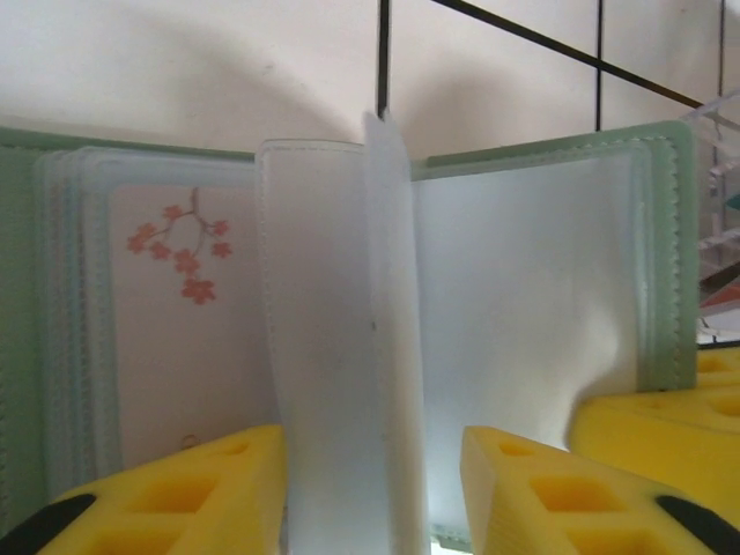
Estimate the camera's range to the sage-green card holder at 665,256. Answer in a sentence.
The z-distance from the camera to the sage-green card holder at 665,256 is 0.100 metres.

Point 98,415 is how far from the camera? Answer in a sentence.
In this image, the depth of point 98,415 is roughly 0.087 metres.

how far away is the sage-green card holder at 665,256 from point 186,353
Answer in a sentence.
Between point 186,353 and the sage-green card holder at 665,256, the distance is 0.105 metres.

Out of point 235,386 and point 333,53, which is closer in? Answer in a sentence.
Checking point 235,386 against point 333,53, the one with less depth is point 235,386.

From the camera's point of view, is point 38,217 or point 518,232 farther away? Answer in a sentence.
Of point 518,232 and point 38,217, the one farther from the camera is point 518,232.

Point 313,211 is how far from the camera? Answer in a sentence.
Point 313,211 lies at roughly 0.095 metres from the camera.

